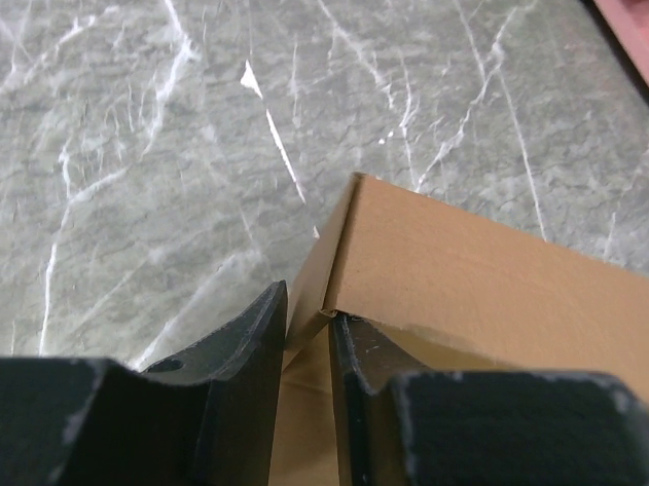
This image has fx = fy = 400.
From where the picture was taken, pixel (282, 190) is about 22.3 cm away.
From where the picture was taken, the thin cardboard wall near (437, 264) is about 12.0 cm away.
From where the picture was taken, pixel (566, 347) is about 12.1 cm away.
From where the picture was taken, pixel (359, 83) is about 27.5 cm away.
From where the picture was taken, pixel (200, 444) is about 5.9 cm away.
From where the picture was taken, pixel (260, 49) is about 25.5 cm away.
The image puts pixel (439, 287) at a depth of 11.7 cm.
